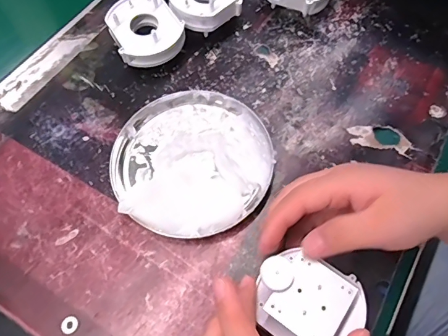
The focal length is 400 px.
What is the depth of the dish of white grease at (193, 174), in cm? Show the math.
Opposite edges: (108, 165), (275, 165)
True span ≈ 13.6 cm
Apparent span = 275 − 108 = 167 px
Depth = focal length × true span / apparent span = 400 × 13.6 / 167 = 32.6 cm
